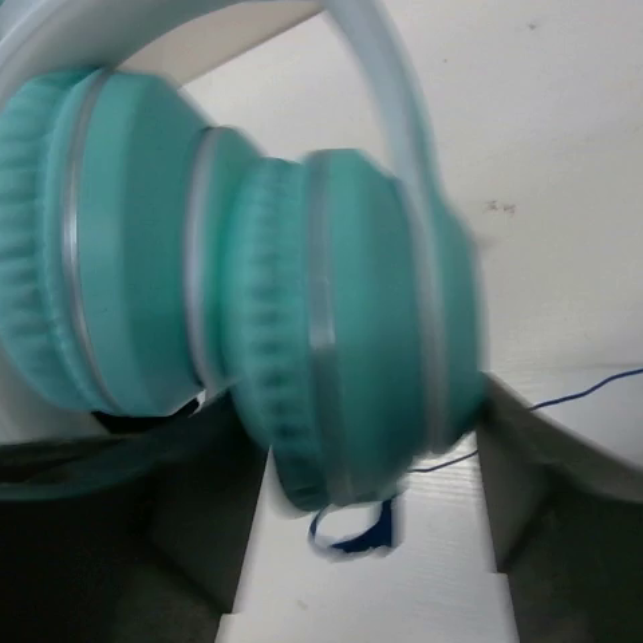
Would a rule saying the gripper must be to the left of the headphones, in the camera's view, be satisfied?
no

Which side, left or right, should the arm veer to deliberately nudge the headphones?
left

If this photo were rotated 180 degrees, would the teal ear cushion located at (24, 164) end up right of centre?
yes

